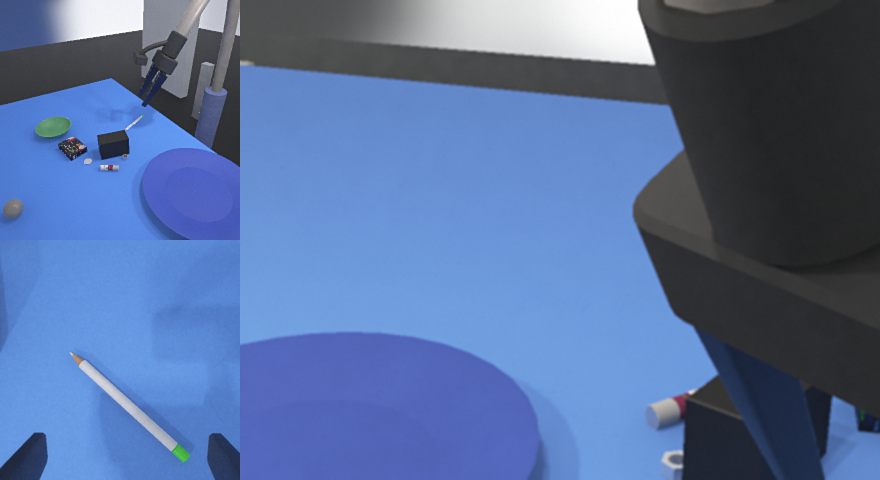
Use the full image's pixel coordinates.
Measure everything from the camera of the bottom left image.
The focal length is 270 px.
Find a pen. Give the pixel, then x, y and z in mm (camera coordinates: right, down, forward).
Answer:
(132, 409), at (10, 38, 206)

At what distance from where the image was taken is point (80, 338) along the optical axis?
230mm

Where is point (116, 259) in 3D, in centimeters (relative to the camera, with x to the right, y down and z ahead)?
(-0.3, -9.0, 24.5)

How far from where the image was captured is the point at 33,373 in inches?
8.88

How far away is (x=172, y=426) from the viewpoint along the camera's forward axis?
20.9 cm

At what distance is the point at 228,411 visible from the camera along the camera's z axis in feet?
0.686

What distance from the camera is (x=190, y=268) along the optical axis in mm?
239

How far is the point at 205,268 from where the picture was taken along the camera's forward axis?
0.238 m

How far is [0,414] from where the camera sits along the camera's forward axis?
0.219 meters

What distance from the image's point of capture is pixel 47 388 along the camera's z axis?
22.2 centimetres

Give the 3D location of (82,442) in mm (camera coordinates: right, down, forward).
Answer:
(-29, 64, 210)
